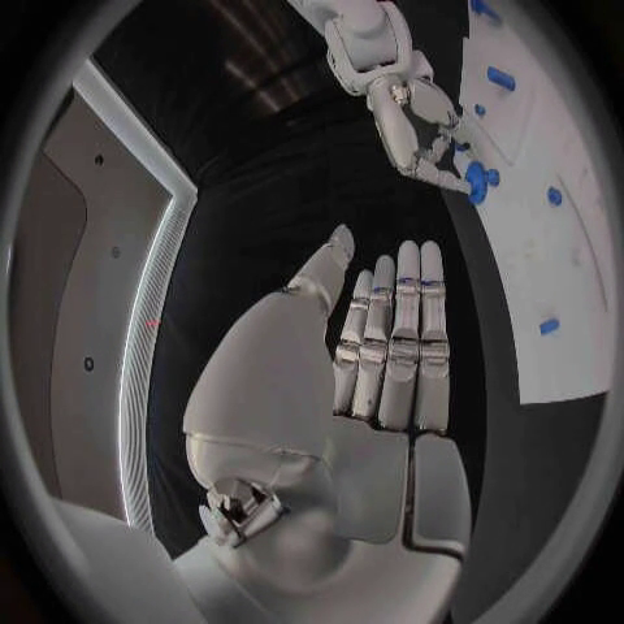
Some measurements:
- i need the depth for point <226, 259>
A) 333.0 cm
B) 147.7 cm
C) 221.8 cm
D) 98.3 cm
- D
- If I'm looking through this camera, how far away is point <164, 419>?
A) 119.6 cm
B) 85.1 cm
C) 60.6 cm
- B
- Depth comparison between point <455, 306> and point <187, 243>: which is farther?
A) point <455, 306>
B) point <187, 243>
- B
- closer to camera: point <450, 317> or point <238, 167>?
A) point <238, 167>
B) point <450, 317>
- B
- Tell me how far into the scene point <281, 190> sits, measured from the camera.
A) 99.0 cm
B) 52.5 cm
C) 186.9 cm
D) 352.7 cm
- A
- Estimate the true distance between point <455, 306> and point <281, 190>.
A) 56.9 cm
B) 104.3 cm
- B
- Length of the straight line joining point <164, 419> and point <238, 167>?
A) 614.0 cm
B) 324.4 cm
C) 90.6 cm
D) 171.5 cm
- D
